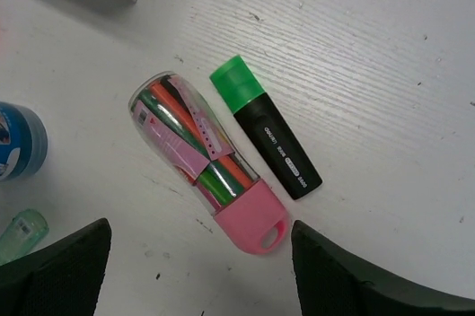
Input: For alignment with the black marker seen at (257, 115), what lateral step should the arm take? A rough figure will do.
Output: right by 3 cm
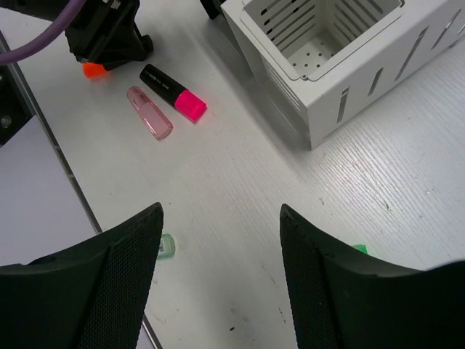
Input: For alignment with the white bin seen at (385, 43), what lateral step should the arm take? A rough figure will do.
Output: right by 10 cm
